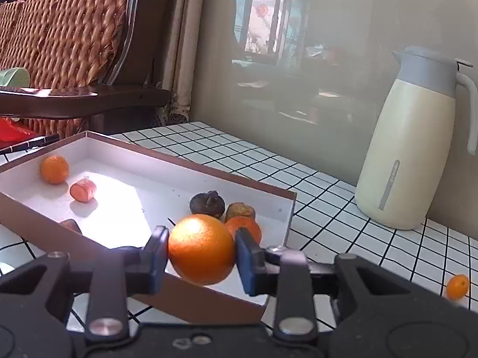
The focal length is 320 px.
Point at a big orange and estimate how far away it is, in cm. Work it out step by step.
Location: (202, 249)
Opposite edges: (201, 214), (201, 285)
Size in pixels = 285 − 214 = 71 px
Real size ≈ 2.9 cm
Depth = focal length × real size / size in pixels = 320 × 2.9 / 71 = 13.1 cm
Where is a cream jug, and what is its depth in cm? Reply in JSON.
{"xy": [414, 141], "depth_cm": 39.2}
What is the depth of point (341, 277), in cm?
8.0
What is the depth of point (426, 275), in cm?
32.9
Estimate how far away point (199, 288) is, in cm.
23.0
